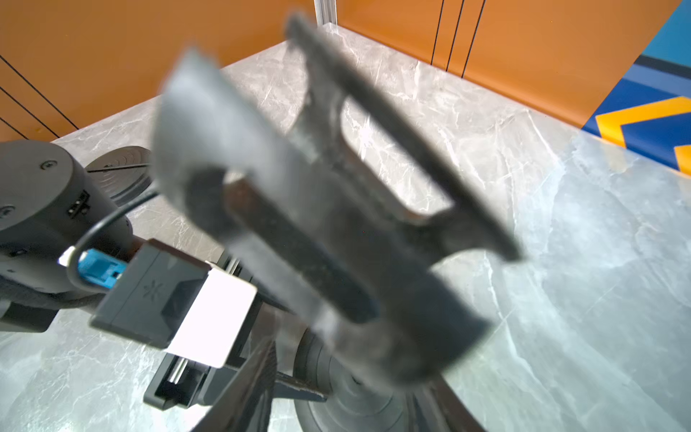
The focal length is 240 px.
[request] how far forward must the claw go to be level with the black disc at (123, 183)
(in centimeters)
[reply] 24.9 cm along the approach axis.
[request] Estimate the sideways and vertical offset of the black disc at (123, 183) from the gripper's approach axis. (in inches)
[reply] Go 11.7 in to the left and 1.2 in down.
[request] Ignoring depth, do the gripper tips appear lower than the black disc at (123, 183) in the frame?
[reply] Yes.
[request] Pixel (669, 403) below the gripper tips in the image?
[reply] Yes.
